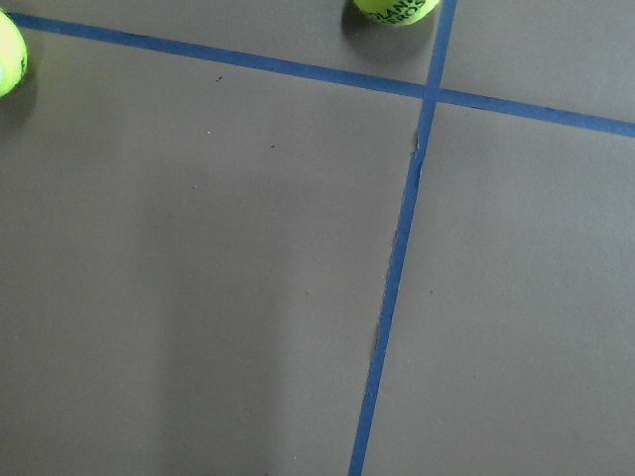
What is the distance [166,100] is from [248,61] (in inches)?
2.73

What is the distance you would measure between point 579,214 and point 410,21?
18.9cm

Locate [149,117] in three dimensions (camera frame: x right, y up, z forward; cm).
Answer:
(-12.9, 9.1, 35.0)

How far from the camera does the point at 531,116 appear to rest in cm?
34.2

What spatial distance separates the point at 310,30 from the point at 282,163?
0.333ft

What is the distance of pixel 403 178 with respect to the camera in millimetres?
346

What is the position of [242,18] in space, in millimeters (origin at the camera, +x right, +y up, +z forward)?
(-57, 165, 345)

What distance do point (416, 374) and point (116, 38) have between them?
1.130 feet

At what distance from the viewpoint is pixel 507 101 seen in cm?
34.2

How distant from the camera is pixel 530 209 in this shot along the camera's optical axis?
0.344 m

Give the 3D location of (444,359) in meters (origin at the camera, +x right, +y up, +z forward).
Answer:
(0.096, -0.094, 0.351)

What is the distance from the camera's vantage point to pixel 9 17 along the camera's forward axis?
13.84 inches

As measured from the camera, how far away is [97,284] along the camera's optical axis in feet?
1.170

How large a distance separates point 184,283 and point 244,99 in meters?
0.148

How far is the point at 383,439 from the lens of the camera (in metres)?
0.355

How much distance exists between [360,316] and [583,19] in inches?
10.90

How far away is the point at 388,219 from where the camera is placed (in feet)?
1.141

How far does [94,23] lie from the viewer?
349 mm
